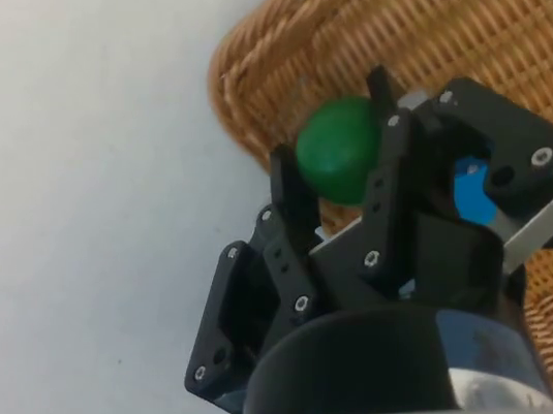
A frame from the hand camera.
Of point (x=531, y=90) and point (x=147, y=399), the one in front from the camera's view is point (x=531, y=90).
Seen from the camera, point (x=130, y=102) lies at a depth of 35.1 centimeters.
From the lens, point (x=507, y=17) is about 29.4 centimeters away.
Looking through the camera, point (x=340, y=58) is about 31.2 centimeters away.
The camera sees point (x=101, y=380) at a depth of 52.0 centimeters.
